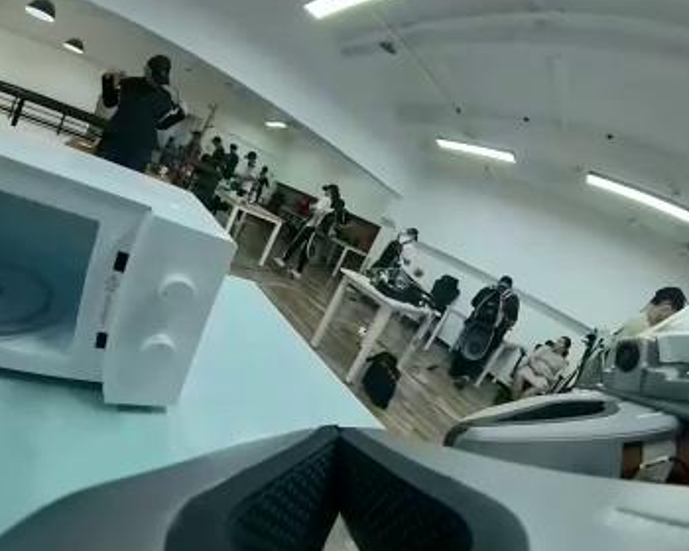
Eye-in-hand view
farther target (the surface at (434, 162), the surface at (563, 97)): the surface at (434, 162)
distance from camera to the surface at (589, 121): 2.46 m
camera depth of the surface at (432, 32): 2.57 m
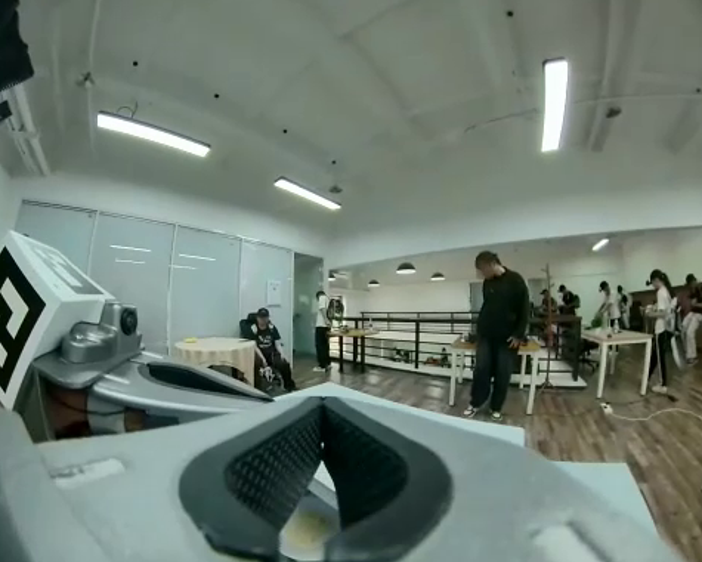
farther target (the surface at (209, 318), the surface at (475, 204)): the surface at (475, 204)
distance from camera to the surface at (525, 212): 2.69 m
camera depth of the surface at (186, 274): 2.47 m
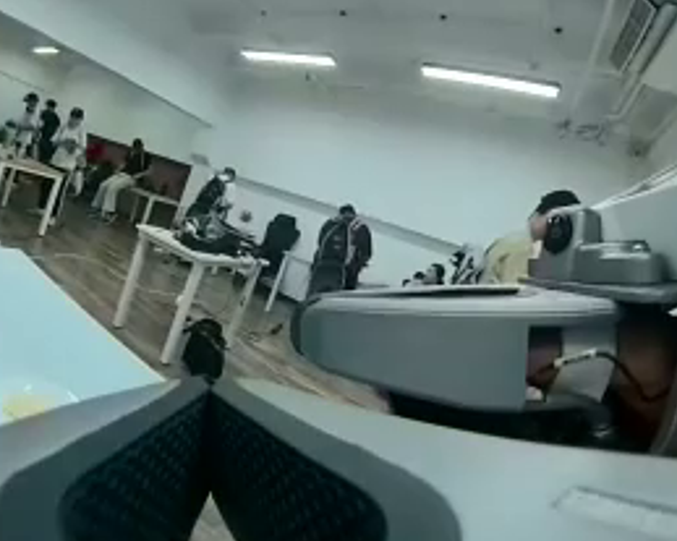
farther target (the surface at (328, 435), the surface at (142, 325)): the surface at (142, 325)
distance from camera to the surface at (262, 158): 5.31 m
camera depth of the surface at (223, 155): 5.41 m
